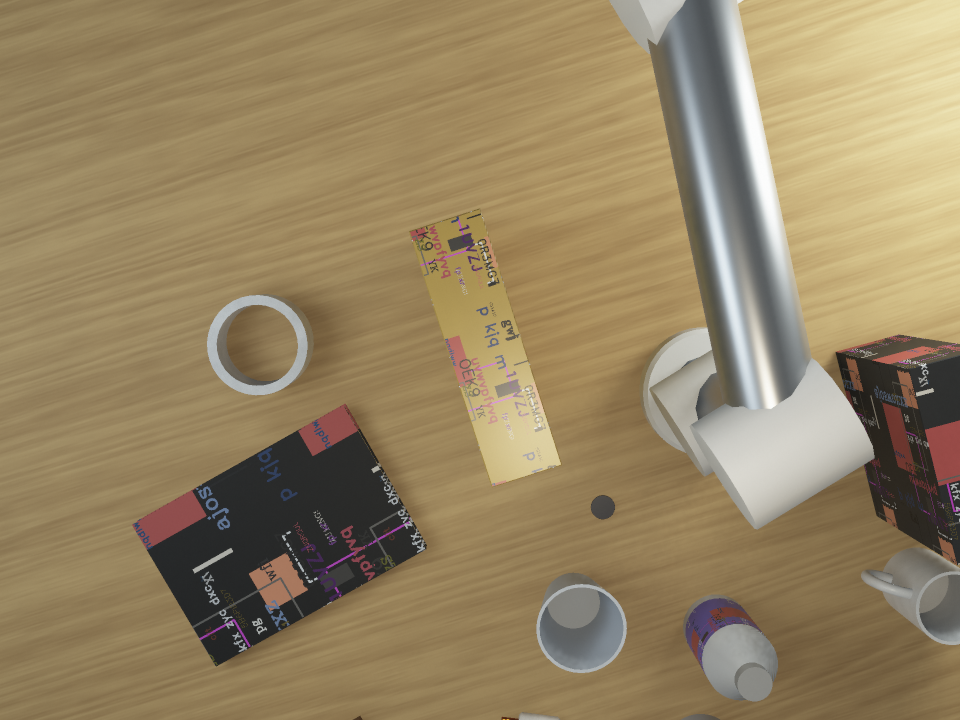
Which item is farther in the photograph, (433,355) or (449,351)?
(433,355)

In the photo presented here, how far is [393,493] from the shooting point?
123.4 centimetres

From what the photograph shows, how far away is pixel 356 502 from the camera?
4.048 feet

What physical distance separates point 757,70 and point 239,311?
54.9 centimetres

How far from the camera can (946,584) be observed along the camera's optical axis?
126.0 cm

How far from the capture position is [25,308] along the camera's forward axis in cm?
123.8

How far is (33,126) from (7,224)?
0.10 meters

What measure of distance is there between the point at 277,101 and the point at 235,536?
0.42 meters

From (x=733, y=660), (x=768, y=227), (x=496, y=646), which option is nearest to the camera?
(x=768, y=227)

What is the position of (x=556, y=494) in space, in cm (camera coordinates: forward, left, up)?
(125.5, -7.5, -13.2)

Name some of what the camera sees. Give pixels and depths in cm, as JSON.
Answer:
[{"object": "box", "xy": [911, 433], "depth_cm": 107.6}, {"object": "coin", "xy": [602, 507], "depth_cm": 125.4}]

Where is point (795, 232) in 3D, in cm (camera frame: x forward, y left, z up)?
(123.8, -30.6, 12.4)

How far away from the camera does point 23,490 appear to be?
1251mm

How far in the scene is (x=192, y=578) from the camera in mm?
1238

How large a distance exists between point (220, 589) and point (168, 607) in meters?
0.06

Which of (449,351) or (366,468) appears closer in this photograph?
(449,351)

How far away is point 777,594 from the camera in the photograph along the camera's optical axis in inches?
49.75

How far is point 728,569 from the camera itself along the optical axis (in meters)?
1.26
